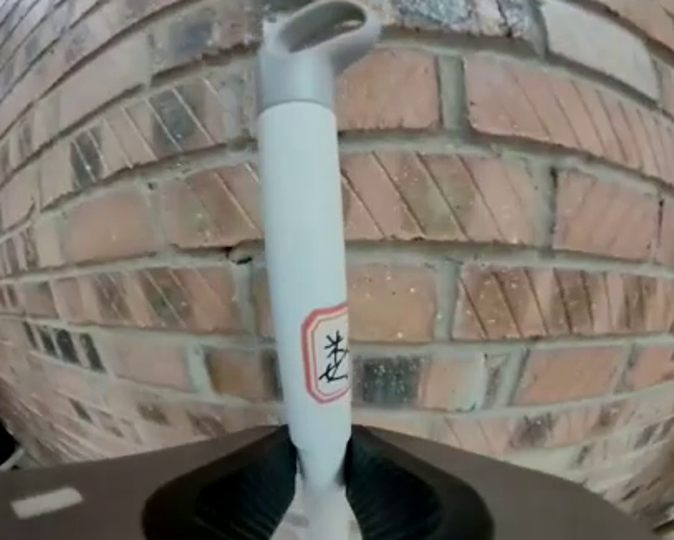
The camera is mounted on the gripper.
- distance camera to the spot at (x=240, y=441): 7cm
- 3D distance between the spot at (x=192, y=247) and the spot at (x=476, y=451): 27cm
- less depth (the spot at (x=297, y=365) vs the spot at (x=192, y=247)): the spot at (x=297, y=365)
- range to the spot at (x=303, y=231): 7cm
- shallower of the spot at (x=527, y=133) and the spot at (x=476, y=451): the spot at (x=527, y=133)
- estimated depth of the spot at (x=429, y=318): 15cm
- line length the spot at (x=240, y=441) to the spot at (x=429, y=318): 12cm
